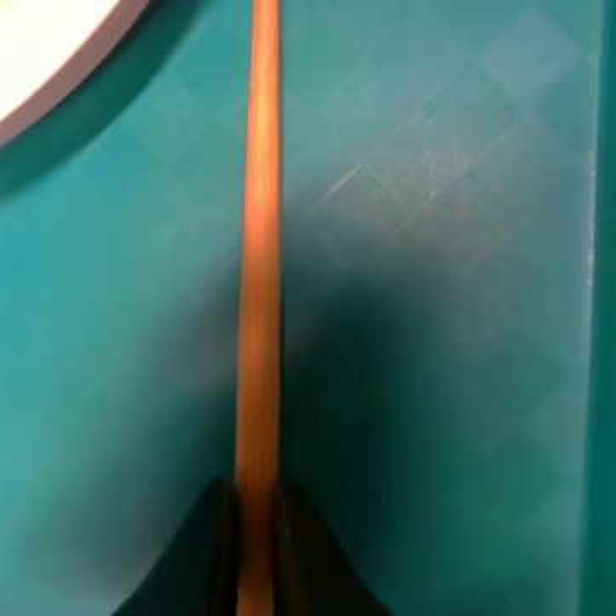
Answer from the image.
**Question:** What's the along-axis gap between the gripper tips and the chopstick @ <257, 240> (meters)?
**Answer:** 0.024 meters

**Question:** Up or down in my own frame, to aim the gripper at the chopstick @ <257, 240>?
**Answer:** up

